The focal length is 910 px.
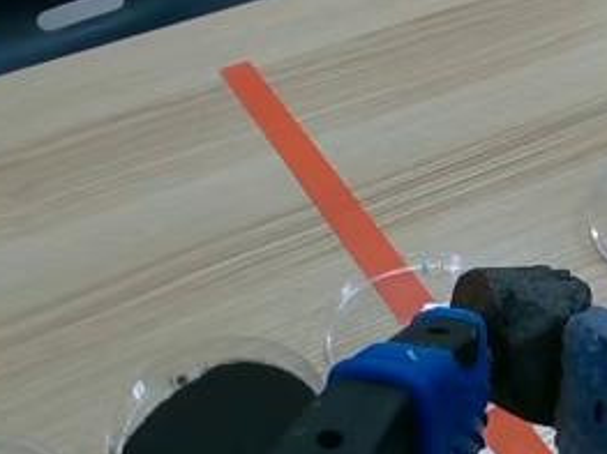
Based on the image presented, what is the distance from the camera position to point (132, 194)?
18.89 inches

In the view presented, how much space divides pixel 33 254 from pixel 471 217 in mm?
211

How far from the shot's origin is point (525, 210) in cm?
44.3

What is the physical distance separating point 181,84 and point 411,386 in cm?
44.7

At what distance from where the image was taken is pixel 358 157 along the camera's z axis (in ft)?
1.592

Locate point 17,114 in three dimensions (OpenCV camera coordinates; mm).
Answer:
(-158, -61, 542)

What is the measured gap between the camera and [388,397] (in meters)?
0.121

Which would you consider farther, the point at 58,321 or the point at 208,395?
the point at 58,321

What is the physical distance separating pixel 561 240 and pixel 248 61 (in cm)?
23.0

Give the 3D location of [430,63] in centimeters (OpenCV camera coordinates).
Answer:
(7.5, -9.5, 54.3)

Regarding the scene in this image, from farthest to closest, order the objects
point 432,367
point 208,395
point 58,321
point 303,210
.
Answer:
point 303,210
point 58,321
point 208,395
point 432,367

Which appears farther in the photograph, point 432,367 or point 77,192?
point 77,192

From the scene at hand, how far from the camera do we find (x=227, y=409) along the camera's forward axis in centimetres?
37.0

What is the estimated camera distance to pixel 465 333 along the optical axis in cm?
14.4

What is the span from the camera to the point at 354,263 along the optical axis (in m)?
0.427

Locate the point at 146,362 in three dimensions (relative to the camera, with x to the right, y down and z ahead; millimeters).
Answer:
(-67, 59, 396)

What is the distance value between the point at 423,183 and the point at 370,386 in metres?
0.347

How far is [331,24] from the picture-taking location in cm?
58.3

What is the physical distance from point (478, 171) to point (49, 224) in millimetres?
216

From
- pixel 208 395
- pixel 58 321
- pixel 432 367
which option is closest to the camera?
pixel 432 367

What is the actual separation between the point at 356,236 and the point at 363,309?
0.049 metres

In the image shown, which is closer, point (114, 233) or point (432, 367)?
point (432, 367)

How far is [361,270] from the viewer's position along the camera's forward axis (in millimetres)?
424
